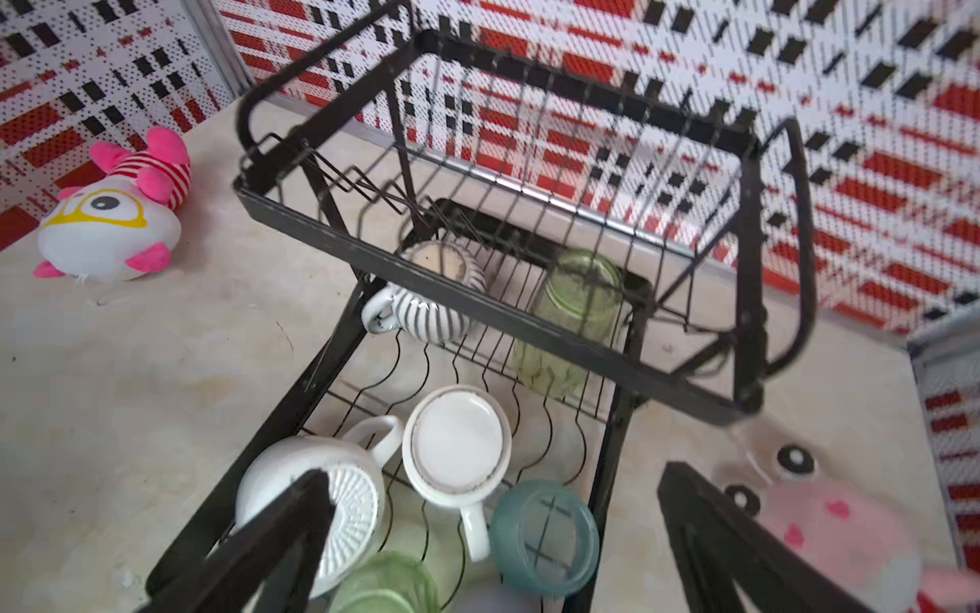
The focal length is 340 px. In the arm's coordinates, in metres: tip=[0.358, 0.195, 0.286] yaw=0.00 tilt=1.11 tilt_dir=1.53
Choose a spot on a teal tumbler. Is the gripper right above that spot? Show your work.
Teal tumbler: pixel (542, 526)
Where the gripper would land: (471, 546)
Gap right in the image ≈ 0.045 m
Gap up in the image ≈ 0.008 m
Image right, in the arm's axes = (cos(yaw), sin(yaw)) = (cos(0.00), sin(0.00)) = (1.000, 0.000)
Image up, in the arm's axes = (-sin(yaw), cos(yaw)) = (0.000, 1.000)
Move = gap right × image right + gap up × image up = 0.045 × (1.000, 0.000) + 0.008 × (0.000, 1.000) = (0.045, 0.008) m
New position = tip + move = (0.358, 0.195) + (0.045, 0.008) = (0.403, 0.203) m
Distance to move = √(0.045² + 0.008²) = 0.046 m
Lined up (within 0.02 m)? 0.046 ≥ 0.02, so no
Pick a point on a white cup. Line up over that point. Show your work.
White cup: pixel (457, 428)
Where the gripper would land: (471, 546)
Gap right in the image ≈ -0.015 m
Gap up in the image ≈ 0.068 m
Image right, in the arm's axes = (cos(yaw), sin(yaw)) = (cos(0.00), sin(0.00)) = (1.000, 0.000)
Image up, in the arm's axes = (-sin(yaw), cos(yaw)) = (0.000, 1.000)
Move = gap right × image right + gap up × image up = -0.015 × (1.000, 0.000) + 0.068 × (0.000, 1.000) = (-0.015, 0.068) m
New position = tip + move = (0.358, 0.195) + (-0.015, 0.068) = (0.343, 0.263) m
Distance to move = √((-0.015)² + 0.068²) = 0.070 m
Lined up before moving (within 0.02 m)? 0.070 ≥ 0.02, so no
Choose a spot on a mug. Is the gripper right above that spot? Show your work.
Mug: pixel (437, 324)
Where the gripper would land: (471, 546)
Gap right in the image ≈ -0.042 m
Gap up in the image ≈ 0.170 m
Image right, in the arm's axes = (cos(yaw), sin(yaw)) = (cos(0.00), sin(0.00)) = (1.000, 0.000)
Image up, in the arm's axes = (-sin(yaw), cos(yaw)) = (0.000, 1.000)
Move = gap right × image right + gap up × image up = -0.042 × (1.000, 0.000) + 0.170 × (0.000, 1.000) = (-0.042, 0.170) m
New position = tip + move = (0.358, 0.195) + (-0.042, 0.170) = (0.316, 0.365) m
Distance to move = √((-0.042)² + 0.170²) = 0.175 m
Lined up (within 0.02 m)? 0.175 ≥ 0.02, so no
